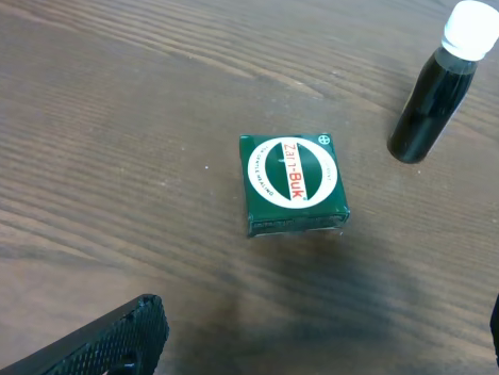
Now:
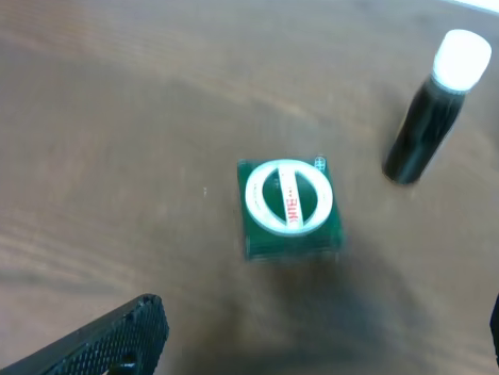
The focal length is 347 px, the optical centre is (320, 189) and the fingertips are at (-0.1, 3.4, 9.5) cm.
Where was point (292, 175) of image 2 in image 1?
[295, 150]
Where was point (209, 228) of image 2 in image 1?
[210, 204]
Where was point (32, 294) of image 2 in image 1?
[33, 270]
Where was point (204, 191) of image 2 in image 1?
[206, 166]
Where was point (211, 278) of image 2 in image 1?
[212, 254]
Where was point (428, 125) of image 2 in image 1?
[437, 98]
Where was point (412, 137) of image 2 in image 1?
[419, 111]
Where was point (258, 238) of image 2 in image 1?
[260, 213]
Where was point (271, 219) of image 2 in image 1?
[274, 193]
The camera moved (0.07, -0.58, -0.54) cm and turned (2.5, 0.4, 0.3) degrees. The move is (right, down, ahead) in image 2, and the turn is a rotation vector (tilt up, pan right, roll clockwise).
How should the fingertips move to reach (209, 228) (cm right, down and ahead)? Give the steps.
Match in image 1: (210, 204)
Lens distortion: small
With the camera's turn undone = (210, 204) rotated by (-2.5, -0.4, -0.3) degrees = (207, 220)
Shift in y = 220 - 228 = -8 px, too small to triangulate
Depth by eye ≈ 22.9 cm
Right of the camera = (x - centre x) × depth / focal length = (209 - 320) × 22.9 / 347 = -7.3 cm
Down from the camera = (y - centre y) × depth / focal length = (228 - 189) × 22.9 / 347 = 2.6 cm
Offset = (right, down, depth) - fingertips = (-7.3, 2.6, 22.9) - (-0.1, 3.4, 9.5) = (-7.2, -0.8, 13.4) cm
Between the fingers? no
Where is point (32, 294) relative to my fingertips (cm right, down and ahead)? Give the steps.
Match in image 1: (33, 270)
Lens distortion: small
With the camera's turn undone = (33, 270) rotated by (-2.5, -0.4, -0.3) degrees = (26, 288)
Shift in x = 26 - 32 = -6 px, too small to triangulate
Depth by eye ≈ 18.6 cm
Right of the camera ≈ -15.7 cm
Down from the camera ≈ 5.7 cm
Offset = (right, down, depth) - fingertips = (-15.7, 5.7, 18.6) - (-0.1, 3.4, 9.5) = (-15.6, 2.3, 9.1) cm
Between the fingers? no
